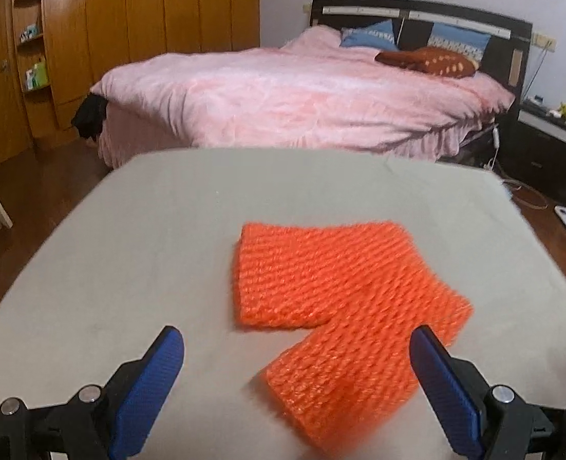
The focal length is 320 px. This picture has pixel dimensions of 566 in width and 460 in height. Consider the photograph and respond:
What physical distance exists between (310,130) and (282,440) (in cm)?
57.3

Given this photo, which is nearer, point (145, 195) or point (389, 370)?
point (389, 370)

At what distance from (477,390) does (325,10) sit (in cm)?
309.0

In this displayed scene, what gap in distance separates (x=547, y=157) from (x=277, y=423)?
1.96 m

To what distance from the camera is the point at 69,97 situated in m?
2.14

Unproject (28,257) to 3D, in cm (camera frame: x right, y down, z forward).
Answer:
(-116.3, 10.3, 108.6)

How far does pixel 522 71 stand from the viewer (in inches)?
55.21

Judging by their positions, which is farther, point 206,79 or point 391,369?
point 206,79

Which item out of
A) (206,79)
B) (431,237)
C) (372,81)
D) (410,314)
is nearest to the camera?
(410,314)

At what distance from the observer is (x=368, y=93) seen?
2.518 ft

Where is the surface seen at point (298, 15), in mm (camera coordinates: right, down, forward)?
(131, -2176, 2659)

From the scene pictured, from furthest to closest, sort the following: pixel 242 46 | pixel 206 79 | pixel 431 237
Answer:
pixel 242 46 → pixel 206 79 → pixel 431 237

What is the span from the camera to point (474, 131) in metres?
1.23

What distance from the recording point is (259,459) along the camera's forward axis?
0.434ft

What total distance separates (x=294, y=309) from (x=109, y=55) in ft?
9.98

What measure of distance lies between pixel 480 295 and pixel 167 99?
2.429 ft

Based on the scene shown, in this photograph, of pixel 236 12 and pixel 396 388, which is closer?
pixel 396 388

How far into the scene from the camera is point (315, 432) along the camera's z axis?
0.13 m

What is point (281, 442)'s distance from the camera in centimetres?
14.0

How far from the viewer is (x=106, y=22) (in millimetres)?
2015

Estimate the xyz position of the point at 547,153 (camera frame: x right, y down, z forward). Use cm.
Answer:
(148.6, -46.6, 127.9)

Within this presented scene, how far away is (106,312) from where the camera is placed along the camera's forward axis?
0.702ft

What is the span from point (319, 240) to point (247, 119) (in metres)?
0.40
